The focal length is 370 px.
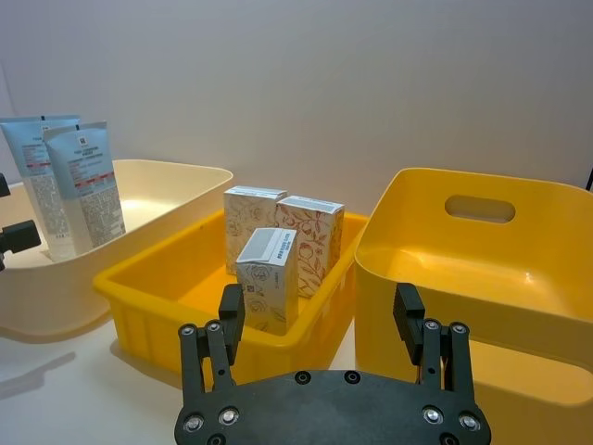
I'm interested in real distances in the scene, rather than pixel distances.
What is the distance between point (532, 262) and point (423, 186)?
159mm

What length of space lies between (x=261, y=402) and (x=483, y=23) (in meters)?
0.44

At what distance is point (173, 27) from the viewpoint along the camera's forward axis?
531 millimetres

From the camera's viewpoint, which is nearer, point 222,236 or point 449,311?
point 449,311

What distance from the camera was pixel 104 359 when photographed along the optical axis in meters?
0.31

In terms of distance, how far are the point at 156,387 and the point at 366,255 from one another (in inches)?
7.59

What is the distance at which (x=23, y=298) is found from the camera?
0.978ft

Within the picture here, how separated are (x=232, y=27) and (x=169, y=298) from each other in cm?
37.3

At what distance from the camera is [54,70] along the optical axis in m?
0.66

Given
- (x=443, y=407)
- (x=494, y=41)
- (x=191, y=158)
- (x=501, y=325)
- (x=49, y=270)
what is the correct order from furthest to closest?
(x=191, y=158) > (x=494, y=41) > (x=49, y=270) > (x=501, y=325) > (x=443, y=407)

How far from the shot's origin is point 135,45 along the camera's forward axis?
56.8cm

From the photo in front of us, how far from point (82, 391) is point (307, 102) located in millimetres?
407

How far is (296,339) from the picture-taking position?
229 mm

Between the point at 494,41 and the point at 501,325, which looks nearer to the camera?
the point at 501,325

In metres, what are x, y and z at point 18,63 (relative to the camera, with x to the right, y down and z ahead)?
(-0.529, -0.302, 0.684)

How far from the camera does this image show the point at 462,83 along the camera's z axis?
0.42m

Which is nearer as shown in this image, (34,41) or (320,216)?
(320,216)

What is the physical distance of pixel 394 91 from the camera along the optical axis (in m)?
0.45

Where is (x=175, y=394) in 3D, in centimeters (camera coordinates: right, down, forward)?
(-9.3, 13.0, 27.4)

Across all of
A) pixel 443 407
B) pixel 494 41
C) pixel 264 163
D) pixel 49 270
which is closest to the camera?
pixel 443 407

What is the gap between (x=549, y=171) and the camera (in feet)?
1.35

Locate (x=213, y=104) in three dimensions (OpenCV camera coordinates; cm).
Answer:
(-12.9, -18.0, 55.2)

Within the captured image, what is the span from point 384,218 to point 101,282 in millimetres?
271
